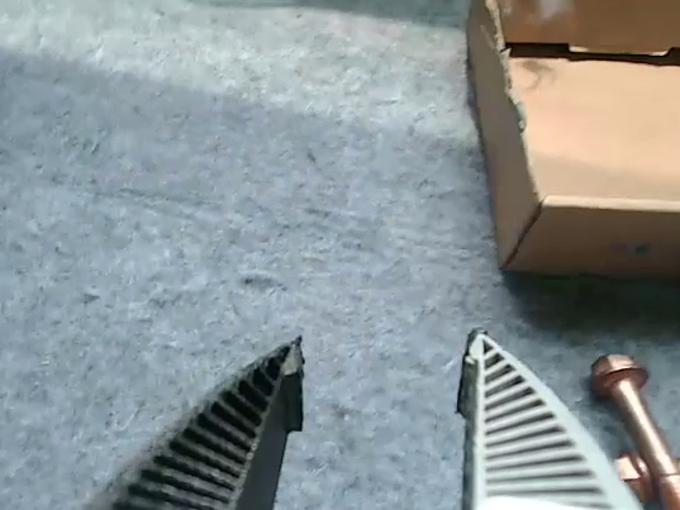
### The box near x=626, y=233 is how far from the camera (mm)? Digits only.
206

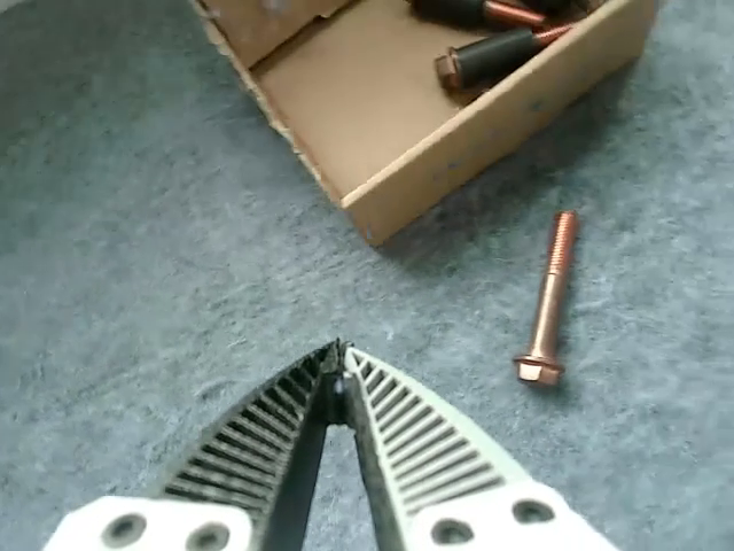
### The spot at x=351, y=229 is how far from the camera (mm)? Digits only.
252

